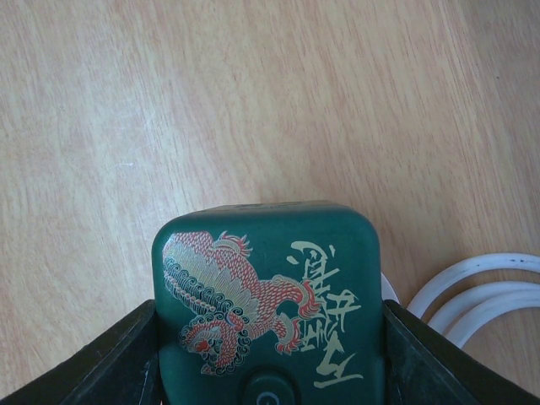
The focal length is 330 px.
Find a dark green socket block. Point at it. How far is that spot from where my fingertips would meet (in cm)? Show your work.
Where the fingertips would meet: pixel (269, 317), depth: about 9.5 cm
Dark green socket block: pixel (268, 304), depth: about 7.7 cm
Forward = object depth - fingertip depth = 7.7 - 9.5 = -1.8 cm
Right of the fingertips: about 0.0 cm
Down from the fingertips: about -1.0 cm
Total distance = sqrt(forward^2 + right^2 + down^2) = sqrt((-1.8)^2 + 0.0^2 + (-1.0)^2) = 2.1 cm
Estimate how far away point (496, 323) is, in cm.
15.4
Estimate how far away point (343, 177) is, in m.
0.161
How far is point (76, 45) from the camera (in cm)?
17.6
